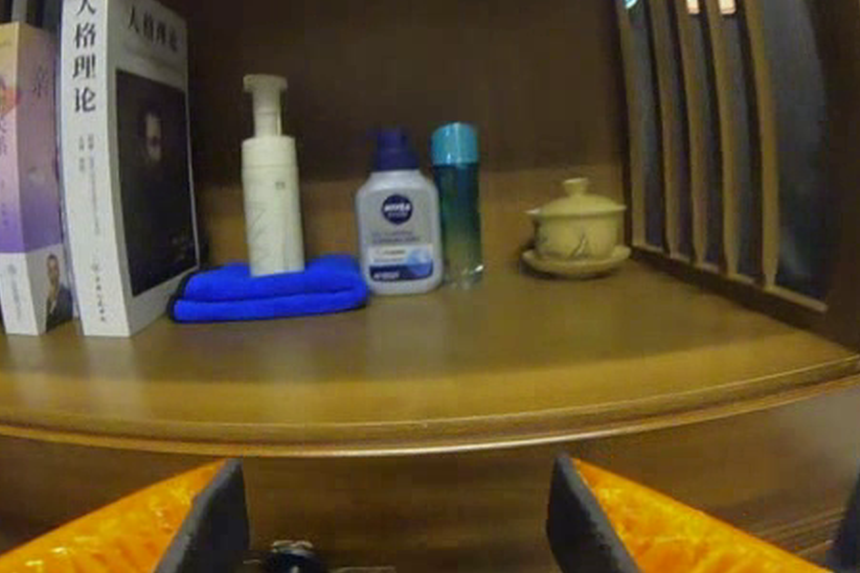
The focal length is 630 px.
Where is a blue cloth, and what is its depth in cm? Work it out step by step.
Pixel: (230, 296)
Endpoints: (177, 299), (364, 280)
Span in the image = sqrt((364 - 177)^2 + (299 - 280)^2) = 188 px
Actual span ≈ 13.4 cm
Distance = focal length * actual span / span in the image = 630 * 13.4 / 188 = 44.9 cm
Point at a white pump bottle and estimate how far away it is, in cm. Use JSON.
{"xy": [272, 190], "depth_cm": 48.2}
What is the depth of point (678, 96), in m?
0.442
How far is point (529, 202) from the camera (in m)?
0.587
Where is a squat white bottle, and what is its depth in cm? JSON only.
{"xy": [401, 194], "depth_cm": 46.7}
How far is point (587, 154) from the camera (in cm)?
58.2
